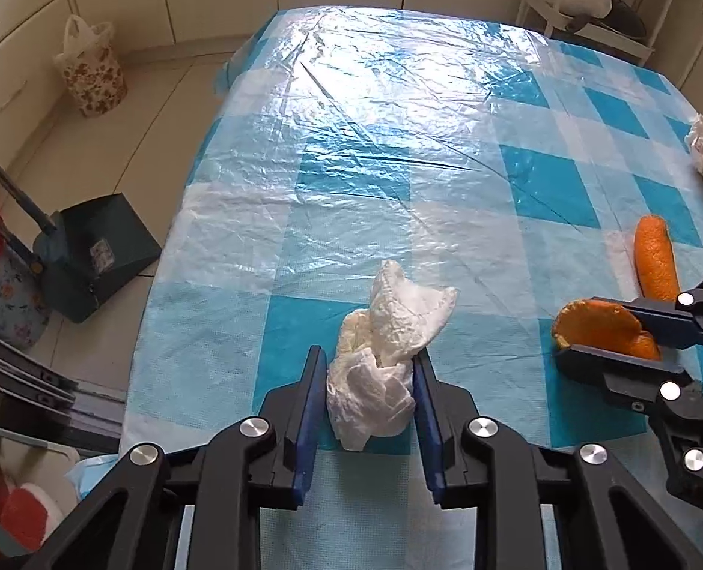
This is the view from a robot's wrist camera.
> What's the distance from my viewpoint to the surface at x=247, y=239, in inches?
6
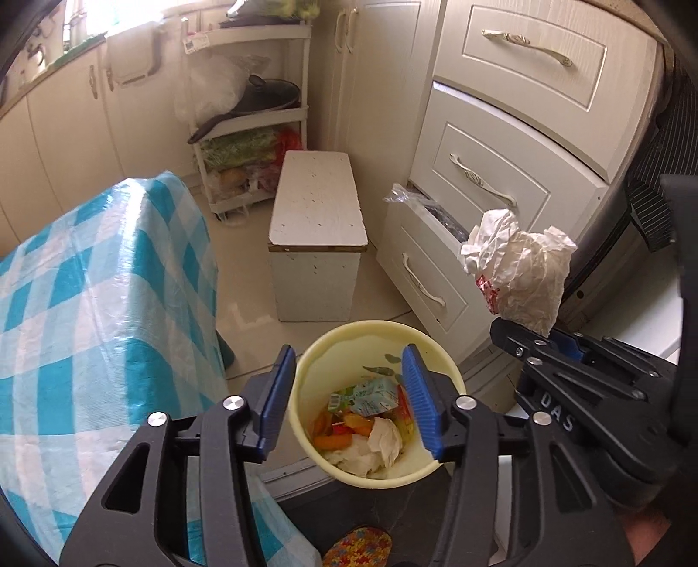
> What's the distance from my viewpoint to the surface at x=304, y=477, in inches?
16
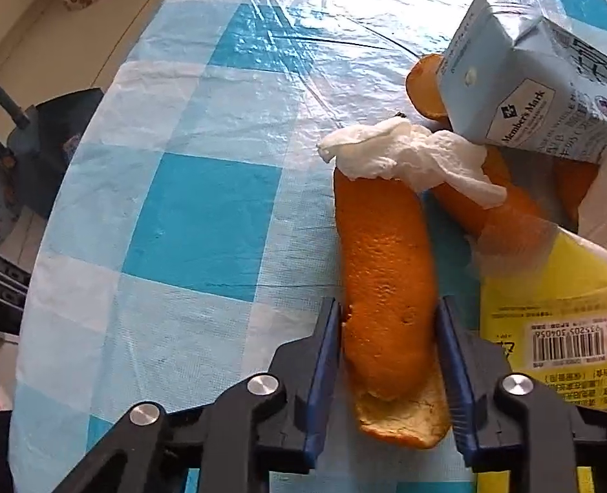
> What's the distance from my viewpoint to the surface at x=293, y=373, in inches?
4
